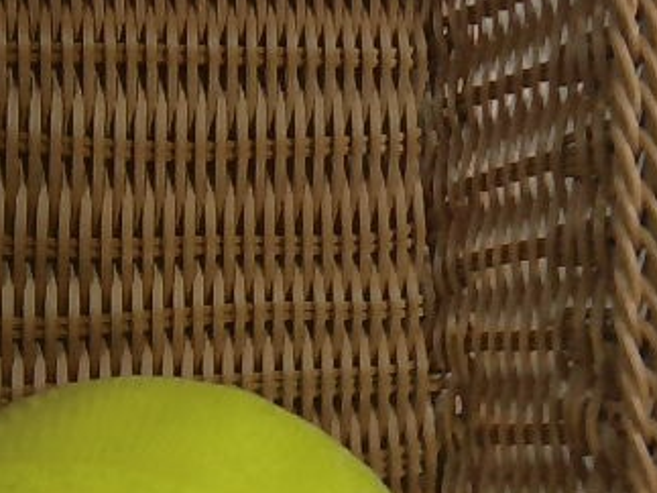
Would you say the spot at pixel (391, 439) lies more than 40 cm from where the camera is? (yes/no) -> no
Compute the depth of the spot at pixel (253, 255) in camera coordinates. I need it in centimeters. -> around 25.5 cm
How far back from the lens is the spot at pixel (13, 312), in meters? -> around 0.241 m
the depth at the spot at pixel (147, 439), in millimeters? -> around 121 mm
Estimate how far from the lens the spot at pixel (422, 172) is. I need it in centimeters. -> around 26.7 cm
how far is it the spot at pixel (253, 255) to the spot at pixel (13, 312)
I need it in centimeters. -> around 6.2 cm
